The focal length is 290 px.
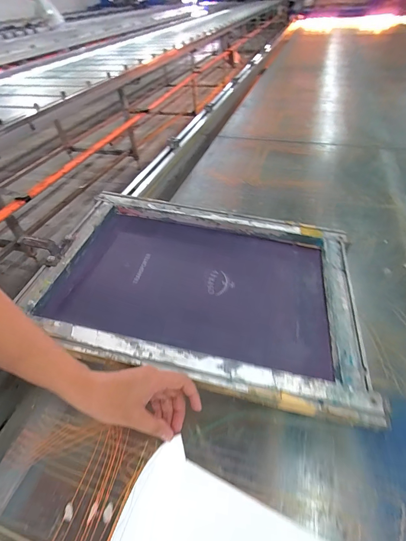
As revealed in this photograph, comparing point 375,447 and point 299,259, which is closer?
point 375,447

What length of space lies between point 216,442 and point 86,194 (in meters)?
2.09

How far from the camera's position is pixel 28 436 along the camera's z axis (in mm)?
389

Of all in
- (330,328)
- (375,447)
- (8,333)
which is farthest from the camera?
(330,328)

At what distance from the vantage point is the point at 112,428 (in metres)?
0.39

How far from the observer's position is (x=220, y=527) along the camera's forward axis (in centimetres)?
31.8

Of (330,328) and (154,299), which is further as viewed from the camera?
(154,299)

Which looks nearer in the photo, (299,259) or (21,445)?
(21,445)

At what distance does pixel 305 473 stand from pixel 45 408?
36.1 cm

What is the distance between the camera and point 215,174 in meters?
0.89

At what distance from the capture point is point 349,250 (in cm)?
60.1

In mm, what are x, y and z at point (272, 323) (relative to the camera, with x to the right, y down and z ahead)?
(115, 87, 473)

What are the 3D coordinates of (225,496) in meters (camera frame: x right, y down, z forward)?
(0.026, 0.263, 0.333)

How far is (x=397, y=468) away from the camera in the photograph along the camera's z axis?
0.34m

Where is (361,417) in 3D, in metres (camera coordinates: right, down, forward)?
(0.199, 0.184, 0.360)

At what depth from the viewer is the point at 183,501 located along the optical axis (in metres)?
0.33

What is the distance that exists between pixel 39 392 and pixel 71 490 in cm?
14.7

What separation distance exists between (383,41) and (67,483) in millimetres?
2884

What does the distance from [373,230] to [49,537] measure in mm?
740

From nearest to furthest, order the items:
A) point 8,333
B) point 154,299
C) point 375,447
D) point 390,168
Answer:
1. point 8,333
2. point 375,447
3. point 154,299
4. point 390,168

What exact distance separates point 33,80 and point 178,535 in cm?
234.8

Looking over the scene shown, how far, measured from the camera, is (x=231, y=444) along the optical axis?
0.37 meters

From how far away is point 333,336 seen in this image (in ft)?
1.49
